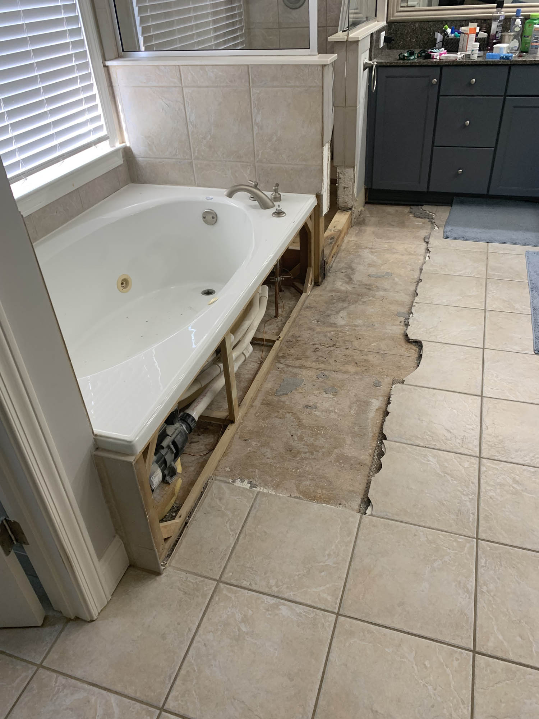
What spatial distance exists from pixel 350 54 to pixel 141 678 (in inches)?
116

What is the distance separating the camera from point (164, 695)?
1.23m

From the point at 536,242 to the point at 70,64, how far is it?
253cm

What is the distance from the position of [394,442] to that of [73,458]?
3.47 ft

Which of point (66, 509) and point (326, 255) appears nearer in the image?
point (66, 509)

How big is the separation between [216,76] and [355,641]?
2276mm

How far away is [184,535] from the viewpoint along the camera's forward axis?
1.59 meters

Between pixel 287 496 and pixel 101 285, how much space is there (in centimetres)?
127

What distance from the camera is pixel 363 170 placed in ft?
11.7

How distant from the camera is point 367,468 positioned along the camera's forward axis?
1768mm

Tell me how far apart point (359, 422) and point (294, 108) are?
1.43 m

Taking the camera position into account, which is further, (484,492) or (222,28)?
(222,28)

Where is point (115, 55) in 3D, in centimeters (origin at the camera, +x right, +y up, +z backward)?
(-72, 142, -255)

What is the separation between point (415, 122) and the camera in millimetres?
3348

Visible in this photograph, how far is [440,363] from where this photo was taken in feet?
7.19

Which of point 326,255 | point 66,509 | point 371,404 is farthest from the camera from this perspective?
point 326,255

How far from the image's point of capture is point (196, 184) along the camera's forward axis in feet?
8.96

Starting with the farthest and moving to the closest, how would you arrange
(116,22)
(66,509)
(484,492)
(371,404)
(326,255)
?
1. (326,255)
2. (116,22)
3. (371,404)
4. (484,492)
5. (66,509)

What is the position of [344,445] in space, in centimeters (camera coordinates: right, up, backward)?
(25, -29, -186)

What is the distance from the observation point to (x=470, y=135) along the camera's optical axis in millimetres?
3309

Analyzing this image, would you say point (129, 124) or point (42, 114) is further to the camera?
point (129, 124)

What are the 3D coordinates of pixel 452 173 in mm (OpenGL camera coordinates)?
(1158, 1179, -3457)

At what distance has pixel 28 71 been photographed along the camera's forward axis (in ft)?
6.77
